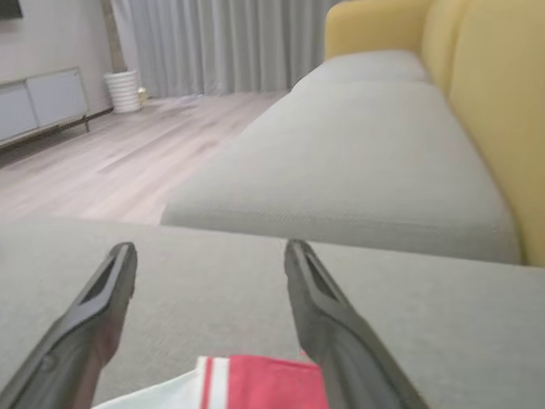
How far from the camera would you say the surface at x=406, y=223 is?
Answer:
55.5 cm.
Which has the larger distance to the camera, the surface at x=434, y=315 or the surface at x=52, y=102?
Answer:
The surface at x=52, y=102.
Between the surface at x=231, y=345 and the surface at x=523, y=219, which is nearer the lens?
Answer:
The surface at x=231, y=345.
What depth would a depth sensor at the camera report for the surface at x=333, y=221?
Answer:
57.4 cm.
